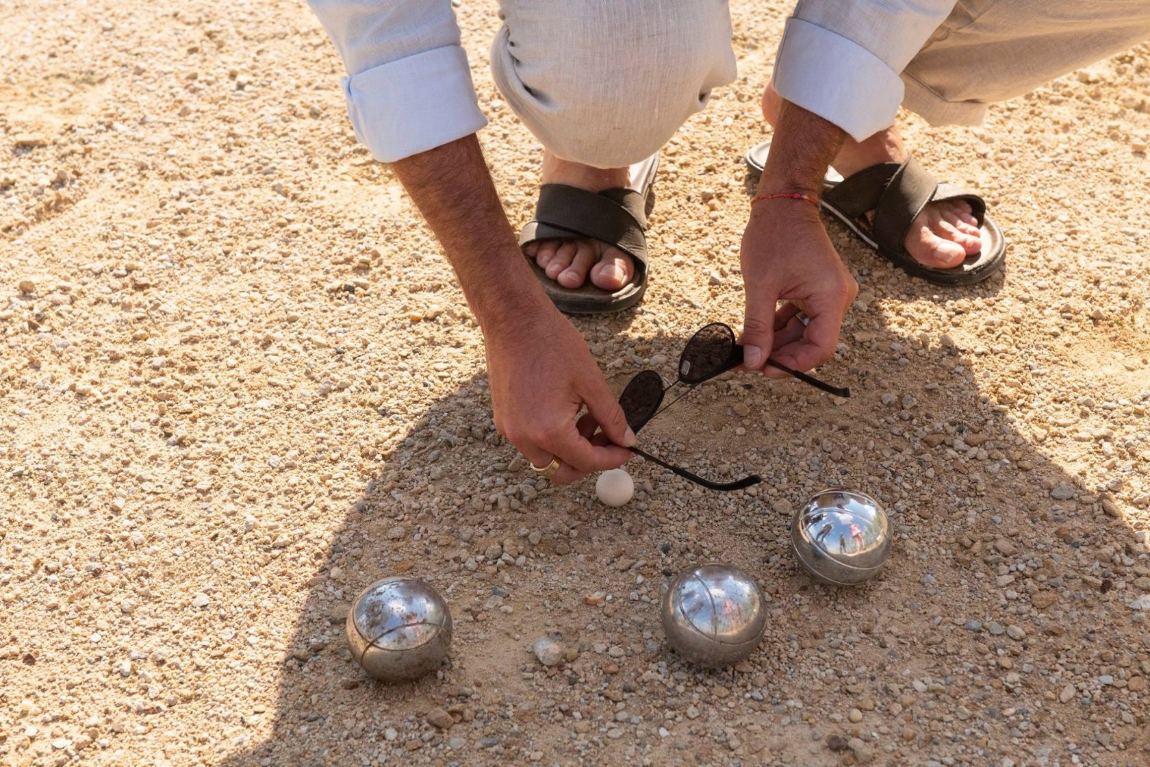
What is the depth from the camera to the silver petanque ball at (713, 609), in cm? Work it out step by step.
Edges: (661, 615), (766, 615)
Real size across the view: about 22.3 cm
Apparent size = 766 - 661 = 105 px
Focal length: about 1050 px
Distance from the camera = focal length * real size / apparent size = 1050 * 22.3 / 105 = 223.0 cm
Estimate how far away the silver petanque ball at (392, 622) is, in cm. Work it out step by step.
Edges: (345, 629), (452, 629)
Real size across the view: about 22.6 cm
Apparent size = 452 - 345 = 107 px
Distance from the camera = focal length * real size / apparent size = 1050 * 22.6 / 107 = 221.8 cm
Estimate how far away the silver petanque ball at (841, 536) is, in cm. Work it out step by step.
Edges: (791, 536), (891, 536)
Real size across the view: about 23.1 cm
Apparent size = 891 - 791 = 100 px
Distance from the camera = focal length * real size / apparent size = 1050 * 23.1 / 100 = 242.6 cm
